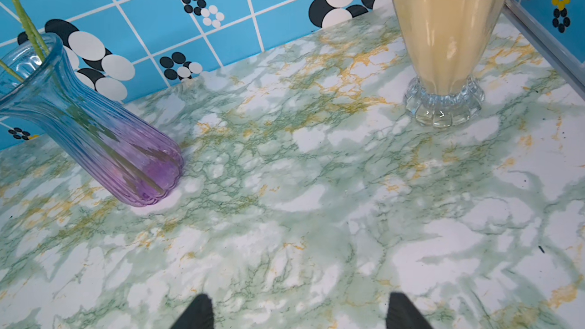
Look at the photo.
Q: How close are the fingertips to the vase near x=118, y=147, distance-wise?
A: The gap is 0.354 m.
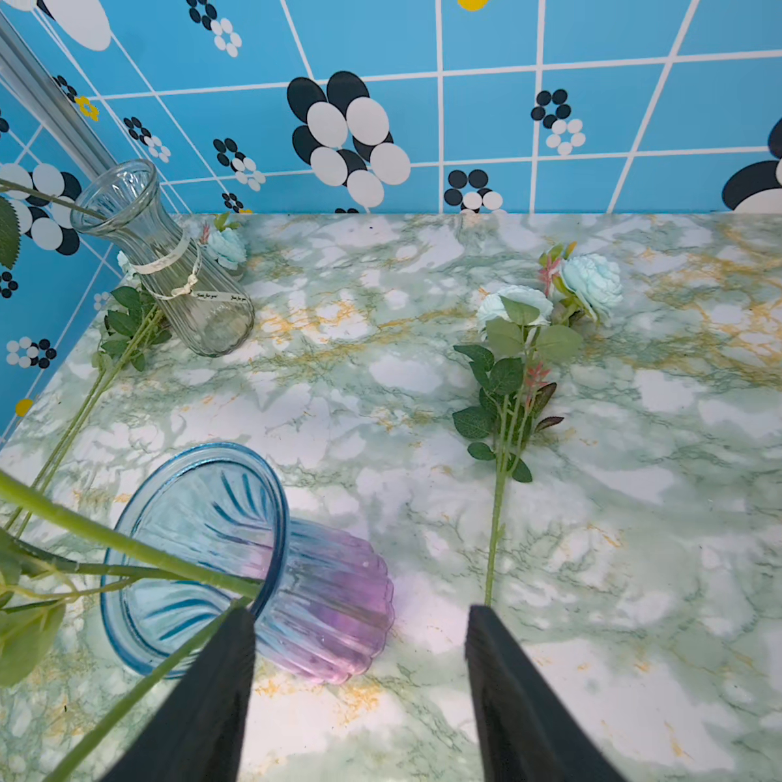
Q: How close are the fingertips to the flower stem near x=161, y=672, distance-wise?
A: The gap is 0.131 m.
